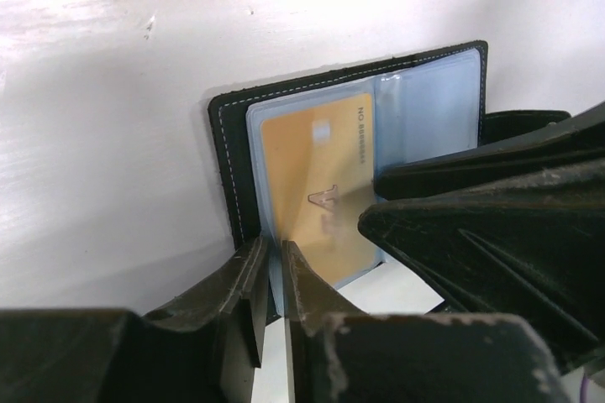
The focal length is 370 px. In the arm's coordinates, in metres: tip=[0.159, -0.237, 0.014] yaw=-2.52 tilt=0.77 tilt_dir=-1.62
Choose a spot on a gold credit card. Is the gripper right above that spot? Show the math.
Gold credit card: at (318, 138)
Where the gripper would land: (271, 244)
Error right in the picture ≈ 0.020 m
Error up in the picture ≈ 0.042 m
Picture right, in the arm's axes = (cos(yaw), sin(yaw)) = (cos(-2.52), sin(-2.52)) = (-0.813, -0.582)
Picture up, in the arm's axes = (-sin(yaw), cos(yaw)) = (0.582, -0.813)
Move = error right × picture right + error up × picture up = 0.020 × (-0.813, -0.582) + 0.042 × (0.582, -0.813) = (0.008, -0.046) m
New position = tip + move = (0.159, -0.237) + (0.008, -0.046) = (0.167, -0.283) m
Length of the move = √(0.008² + (-0.046)²) = 0.047 m
Lined up (within 0.02 m)? 0.047 ≥ 0.02, so no
